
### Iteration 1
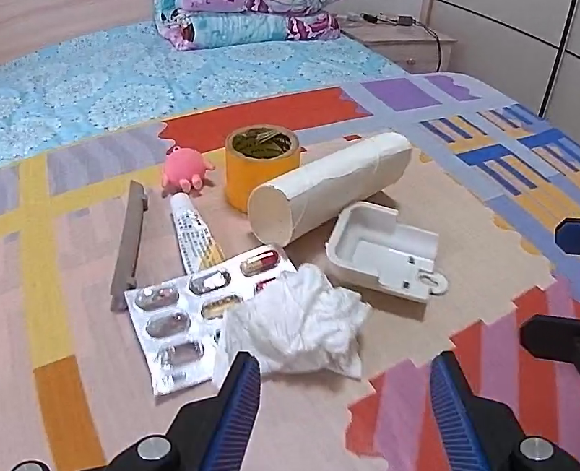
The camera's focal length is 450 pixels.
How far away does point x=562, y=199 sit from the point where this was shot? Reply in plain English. The z-distance from the camera to point x=562, y=199 is 31.6 centimetres.
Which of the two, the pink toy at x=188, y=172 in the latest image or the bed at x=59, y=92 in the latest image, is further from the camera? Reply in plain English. From the camera's viewpoint, the farther of the pink toy at x=188, y=172 in the latest image and the bed at x=59, y=92 in the latest image is the bed.
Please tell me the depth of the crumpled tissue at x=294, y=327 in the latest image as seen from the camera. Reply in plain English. The camera sees the crumpled tissue at x=294, y=327 in the latest image at a depth of 18.7 centimetres.

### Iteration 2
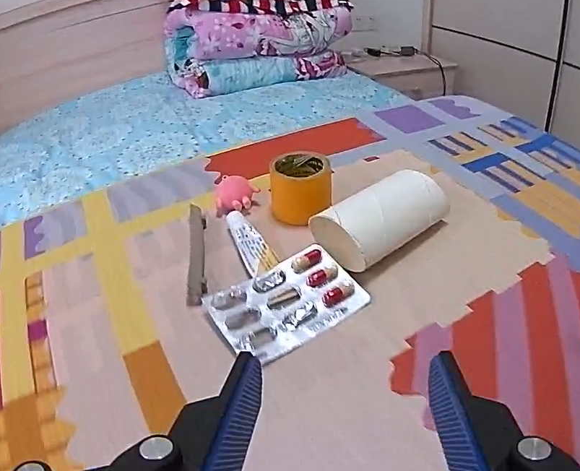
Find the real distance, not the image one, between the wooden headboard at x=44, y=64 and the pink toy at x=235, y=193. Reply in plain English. The Euclidean distance from the wooden headboard at x=44, y=64 to the pink toy at x=235, y=193 measures 166.3 centimetres.
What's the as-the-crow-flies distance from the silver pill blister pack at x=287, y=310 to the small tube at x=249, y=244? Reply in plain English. The silver pill blister pack at x=287, y=310 and the small tube at x=249, y=244 are 6.5 centimetres apart.
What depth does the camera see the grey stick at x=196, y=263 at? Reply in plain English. The range from the camera to the grey stick at x=196, y=263 is 29.7 centimetres.

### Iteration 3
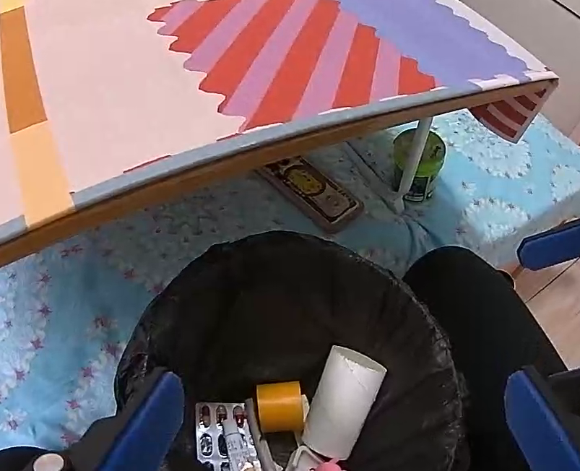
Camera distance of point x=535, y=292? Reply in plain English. The distance between the lens and point x=535, y=292 is 117.4 centimetres.
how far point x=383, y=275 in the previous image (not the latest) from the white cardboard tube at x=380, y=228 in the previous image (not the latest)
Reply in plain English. The distance from point x=383, y=275 in the previous image (not the latest) to the white cardboard tube at x=380, y=228 in the previous image (not the latest) is 3.2 centimetres.
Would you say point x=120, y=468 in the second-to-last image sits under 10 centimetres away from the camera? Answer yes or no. yes
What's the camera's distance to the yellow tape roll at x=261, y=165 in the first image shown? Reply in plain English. The yellow tape roll at x=261, y=165 in the first image shown sits 26.1 centimetres from the camera.
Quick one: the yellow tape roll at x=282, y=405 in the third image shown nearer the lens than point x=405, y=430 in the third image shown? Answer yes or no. no
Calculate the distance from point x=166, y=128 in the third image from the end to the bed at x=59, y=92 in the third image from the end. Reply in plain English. The actual distance between point x=166, y=128 in the third image from the end and the bed at x=59, y=92 in the third image from the end is close to 101.9 centimetres.
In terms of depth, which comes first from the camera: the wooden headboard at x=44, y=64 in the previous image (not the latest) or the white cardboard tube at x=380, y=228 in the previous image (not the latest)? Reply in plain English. From the camera's viewpoint, the closer of the wooden headboard at x=44, y=64 in the previous image (not the latest) and the white cardboard tube at x=380, y=228 in the previous image (not the latest) is the white cardboard tube.
